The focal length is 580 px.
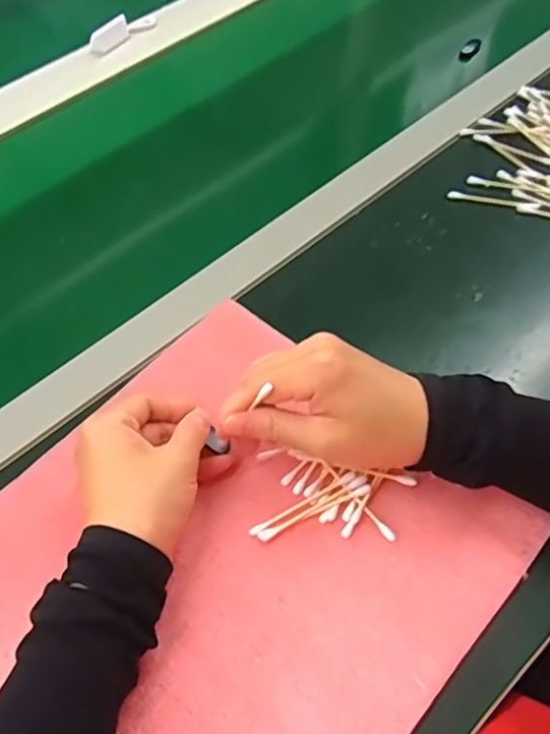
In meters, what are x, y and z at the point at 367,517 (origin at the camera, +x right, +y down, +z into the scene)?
(0.052, 0.088, 0.333)

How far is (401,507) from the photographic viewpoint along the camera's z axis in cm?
34.0

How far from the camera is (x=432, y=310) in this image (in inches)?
18.15

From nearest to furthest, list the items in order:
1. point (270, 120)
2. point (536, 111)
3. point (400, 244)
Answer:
1. point (400, 244)
2. point (536, 111)
3. point (270, 120)

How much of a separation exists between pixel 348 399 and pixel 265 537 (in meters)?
0.10

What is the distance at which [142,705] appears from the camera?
27.0cm

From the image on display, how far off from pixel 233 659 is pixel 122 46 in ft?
2.24

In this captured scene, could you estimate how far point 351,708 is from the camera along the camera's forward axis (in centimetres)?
27.3

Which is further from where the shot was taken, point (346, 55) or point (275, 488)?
point (346, 55)

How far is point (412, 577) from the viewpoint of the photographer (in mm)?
316

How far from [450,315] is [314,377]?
20.3 cm

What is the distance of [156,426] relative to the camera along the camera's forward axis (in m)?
0.34

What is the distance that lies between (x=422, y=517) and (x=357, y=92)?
0.98 meters

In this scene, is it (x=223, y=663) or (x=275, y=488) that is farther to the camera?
(x=275, y=488)

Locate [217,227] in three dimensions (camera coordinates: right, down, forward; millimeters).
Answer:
(-100, -227, 986)

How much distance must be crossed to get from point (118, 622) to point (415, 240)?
384mm

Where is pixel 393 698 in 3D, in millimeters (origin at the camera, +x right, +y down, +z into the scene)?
(58, 164, 277)

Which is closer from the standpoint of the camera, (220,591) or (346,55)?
(220,591)

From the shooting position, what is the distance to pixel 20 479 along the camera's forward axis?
1.118ft

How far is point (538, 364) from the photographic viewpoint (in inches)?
16.87

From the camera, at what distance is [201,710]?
0.27 metres

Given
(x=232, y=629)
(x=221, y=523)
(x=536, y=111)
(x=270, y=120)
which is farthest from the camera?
(x=270, y=120)

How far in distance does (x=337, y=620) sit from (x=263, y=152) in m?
0.81
